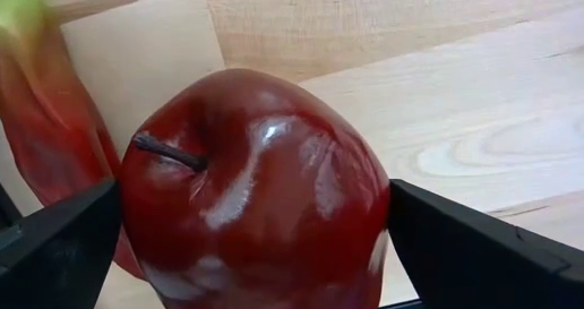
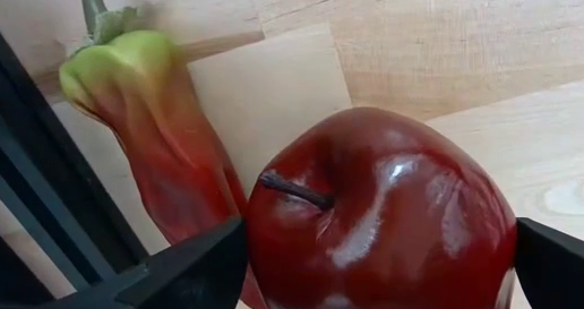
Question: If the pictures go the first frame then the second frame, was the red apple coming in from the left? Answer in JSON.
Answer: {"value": "yes"}

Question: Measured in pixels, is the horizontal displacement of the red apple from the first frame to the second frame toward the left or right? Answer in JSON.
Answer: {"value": "right"}

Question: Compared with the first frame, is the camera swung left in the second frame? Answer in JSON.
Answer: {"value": "yes"}

